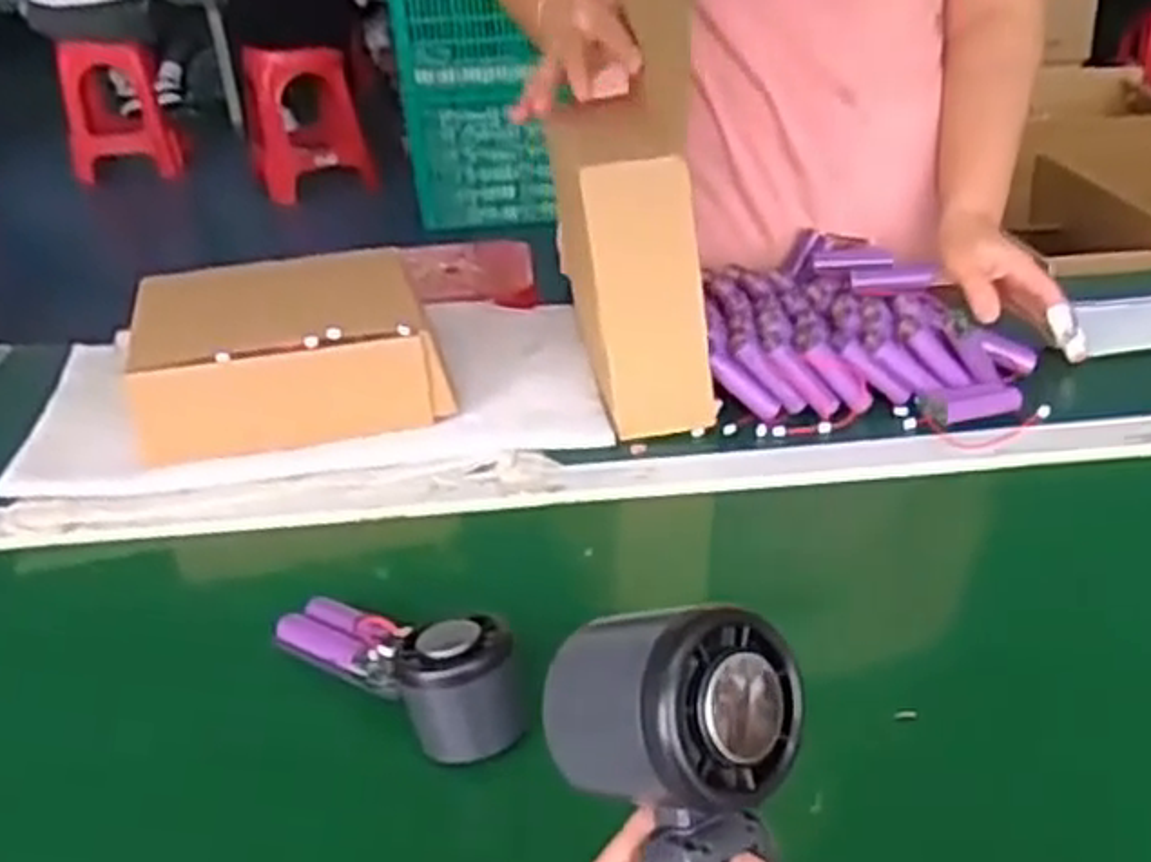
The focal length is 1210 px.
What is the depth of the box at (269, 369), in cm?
88.2
